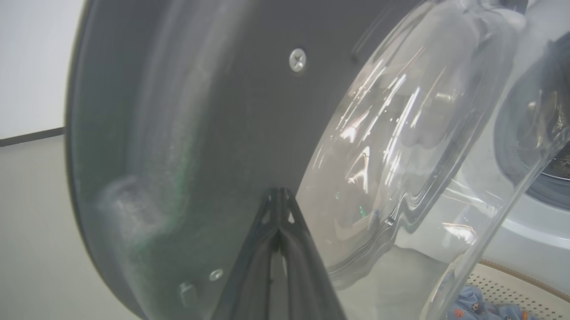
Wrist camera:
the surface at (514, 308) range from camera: 0.447 meters.
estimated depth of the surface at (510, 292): 0.444 meters.
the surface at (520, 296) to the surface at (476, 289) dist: 0.082 meters.
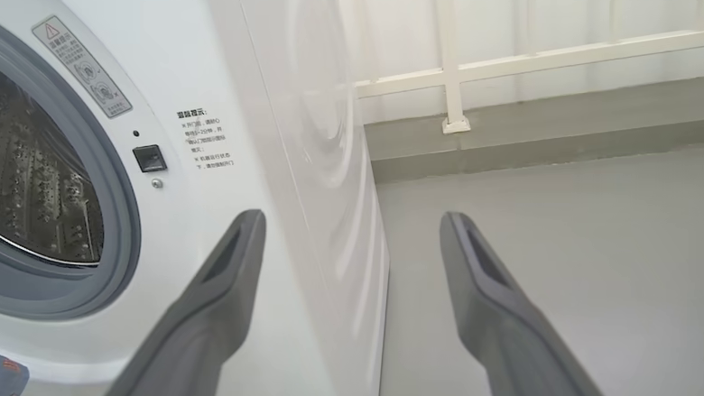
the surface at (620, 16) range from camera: 1.074 meters.
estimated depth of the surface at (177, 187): 0.357 meters.
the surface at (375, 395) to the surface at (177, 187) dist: 0.413 meters.
